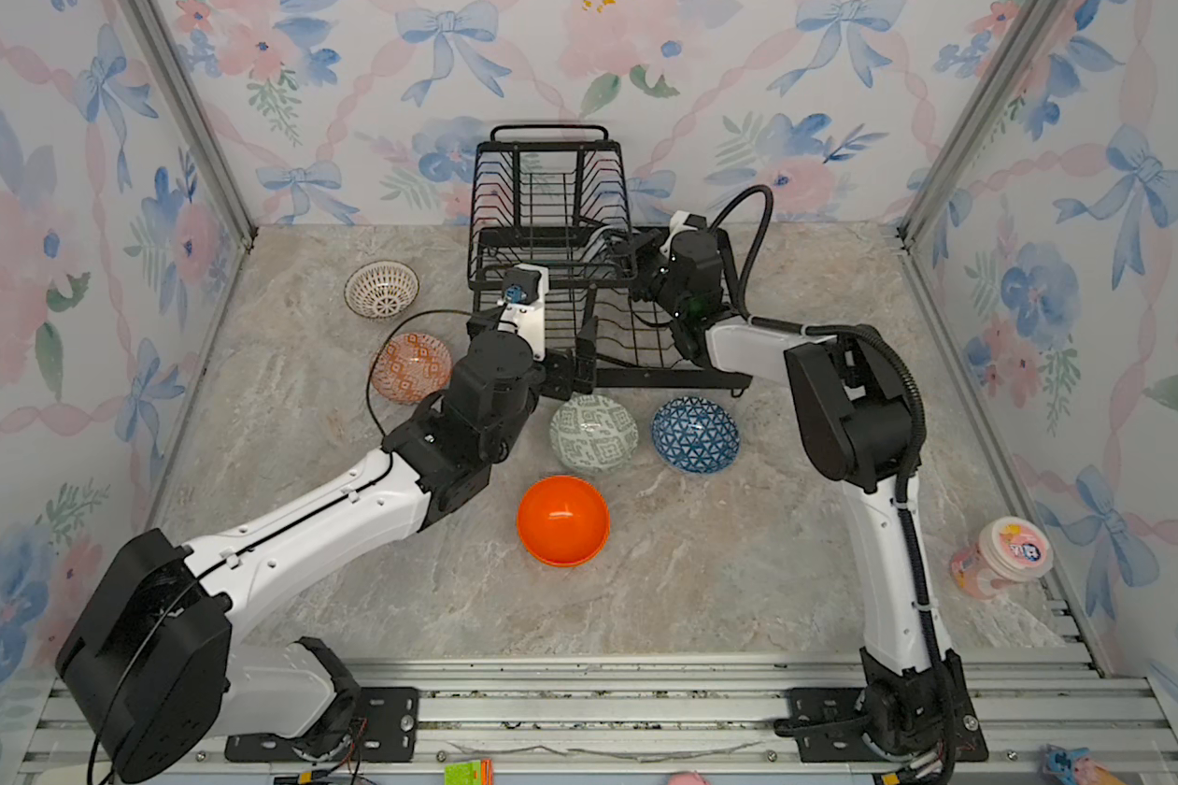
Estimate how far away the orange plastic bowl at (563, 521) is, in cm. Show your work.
True size ≈ 11.2 cm
Edges: (521, 500), (605, 542)
Size in pixels = √((605 - 521)² + (542 - 500)²) = 94 px
Focal length ≈ 700 px
Distance = focal length × true size / size in pixels = 700 × 11.2 / 94 = 83.4 cm
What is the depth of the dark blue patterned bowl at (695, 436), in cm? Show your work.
True size ≈ 10.5 cm
Edges: (695, 397), (695, 476)
Size in pixels = 476 - 397 = 79 px
Distance = focal length × true size / size in pixels = 700 × 10.5 / 79 = 93.0 cm
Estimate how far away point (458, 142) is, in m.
1.125
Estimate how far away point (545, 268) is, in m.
0.689
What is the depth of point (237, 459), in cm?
95.8
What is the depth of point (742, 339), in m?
0.770
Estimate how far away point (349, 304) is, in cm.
105.9
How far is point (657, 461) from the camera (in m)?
0.959
